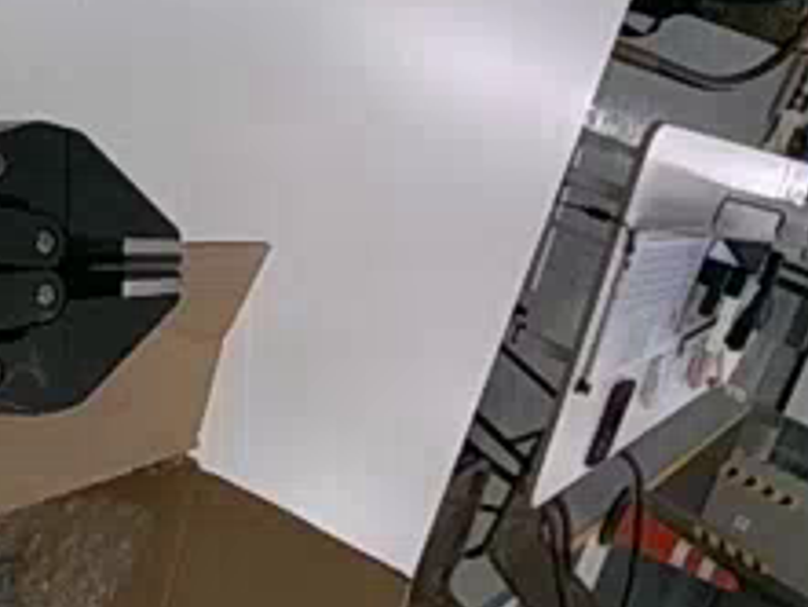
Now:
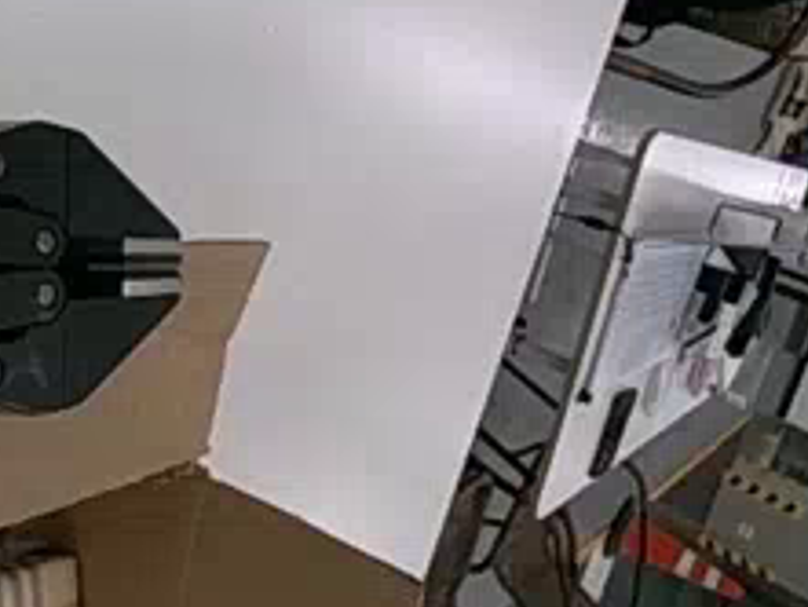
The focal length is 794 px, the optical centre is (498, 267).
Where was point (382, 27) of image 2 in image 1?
[385, 14]
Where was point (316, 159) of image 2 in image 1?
[316, 146]
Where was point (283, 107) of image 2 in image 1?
[284, 94]
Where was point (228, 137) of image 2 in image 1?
[228, 122]
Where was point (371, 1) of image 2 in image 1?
out of view
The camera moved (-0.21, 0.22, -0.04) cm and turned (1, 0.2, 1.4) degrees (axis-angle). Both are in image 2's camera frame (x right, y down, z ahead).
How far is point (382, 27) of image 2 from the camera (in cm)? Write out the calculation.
Match in image 1: (385, 14)
Lens distortion: small
With the camera's turn undone = (385, 14) rotated by (-1, -0.2, -1.4) degrees = (377, 32)
Disparity in x = 377 − 382 = -5 px, too small to triangulate
Depth by eye ≈ 36.6 cm
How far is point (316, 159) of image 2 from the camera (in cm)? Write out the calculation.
Match in image 1: (316, 146)
Lens distortion: small
With the camera's turn undone = (316, 146) rotated by (-1, -0.2, -1.4) degrees = (311, 165)
Disparity in y = 165 − 159 = 6 px, too small to triangulate
Depth by eye ≈ 36.3 cm
